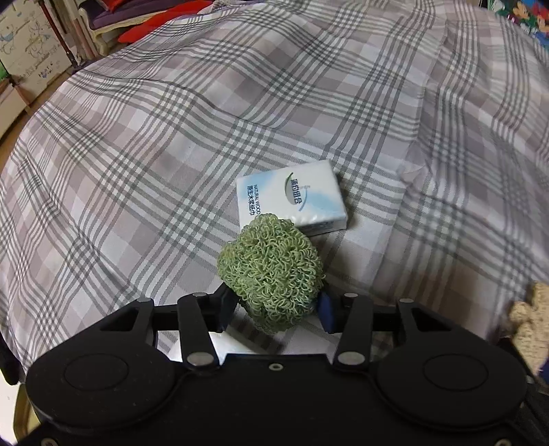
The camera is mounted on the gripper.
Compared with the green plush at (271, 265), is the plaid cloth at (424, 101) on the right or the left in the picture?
right
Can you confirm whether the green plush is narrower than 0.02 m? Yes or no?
No.
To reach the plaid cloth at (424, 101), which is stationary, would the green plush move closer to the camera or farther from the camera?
farther
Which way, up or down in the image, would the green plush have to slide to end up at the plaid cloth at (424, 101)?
up
